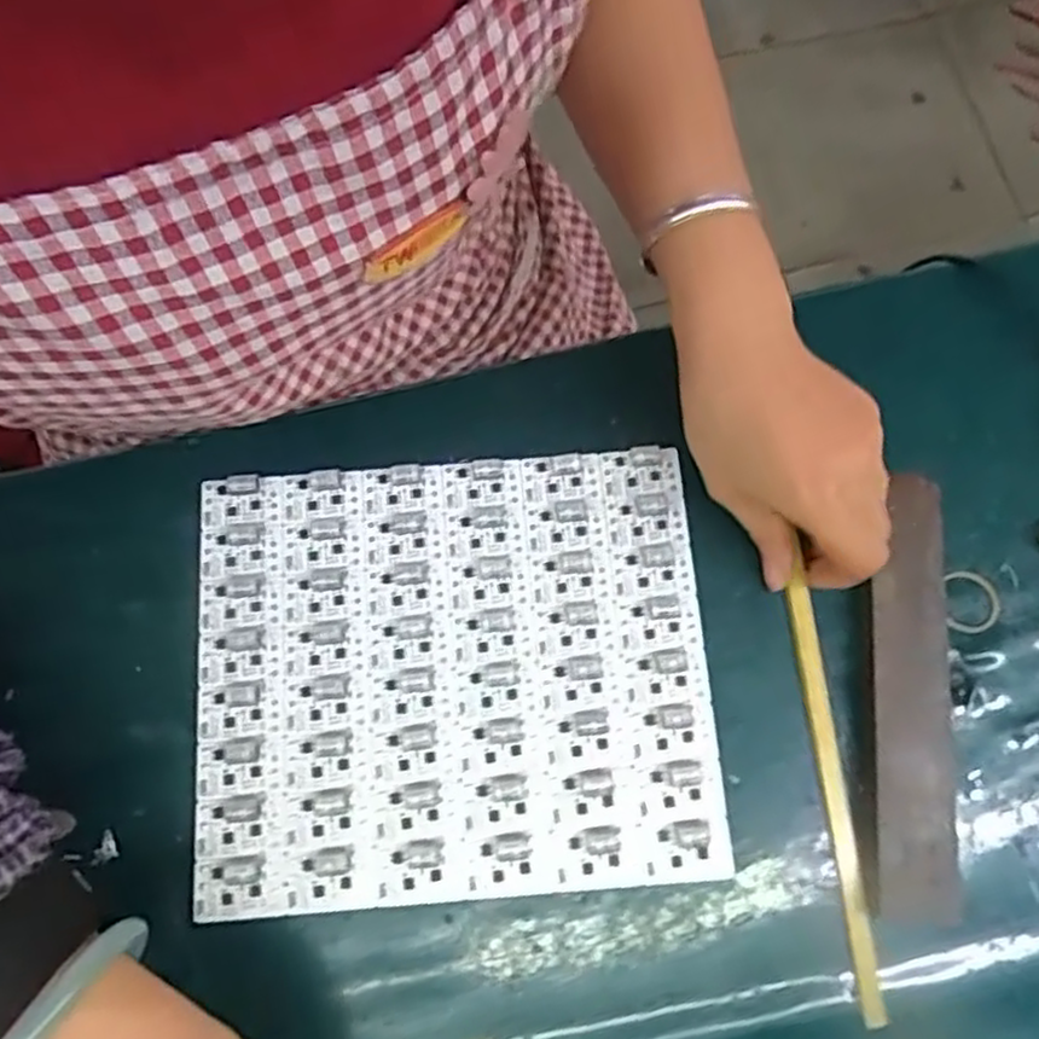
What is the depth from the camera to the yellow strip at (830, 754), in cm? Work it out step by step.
Edge pixels: (794, 568), (878, 1029)
Actual size across the line of sight: about 21.6 cm
Apparent size = sqrt((878 - 794)^2 + (1029 - 568)^2) = 469 px
Focal length: about 830 px
Depth = focal length * actual size / apparent size = 830 * 21.6 / 469 = 38.2 cm
